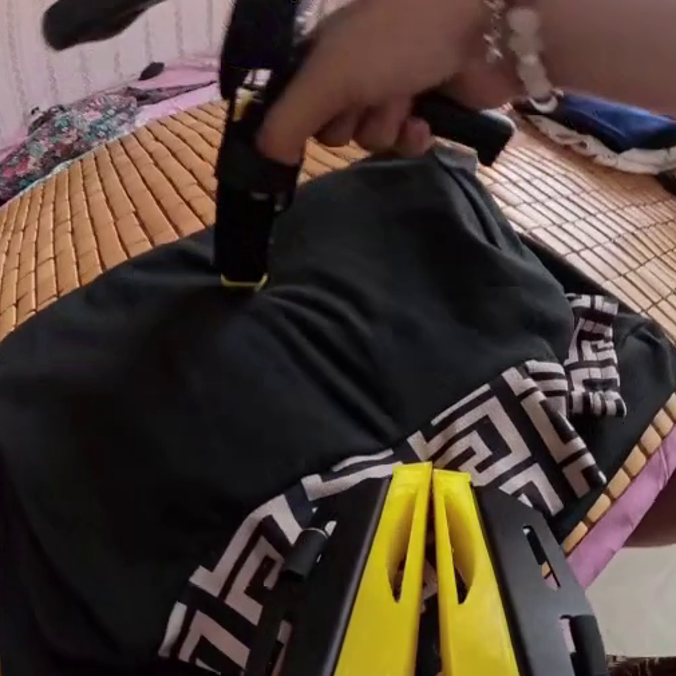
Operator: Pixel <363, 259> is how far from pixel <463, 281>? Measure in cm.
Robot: 6.0 centimeters
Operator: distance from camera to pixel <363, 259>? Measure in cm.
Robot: Maybe 22.8 centimeters.
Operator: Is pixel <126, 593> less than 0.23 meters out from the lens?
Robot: Yes
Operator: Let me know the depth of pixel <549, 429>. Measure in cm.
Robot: It's about 14.1 centimeters away.
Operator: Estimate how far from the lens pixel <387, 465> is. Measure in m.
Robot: Depth: 0.152 meters.
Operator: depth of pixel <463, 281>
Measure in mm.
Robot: Roughly 206 millimeters from the viewpoint.
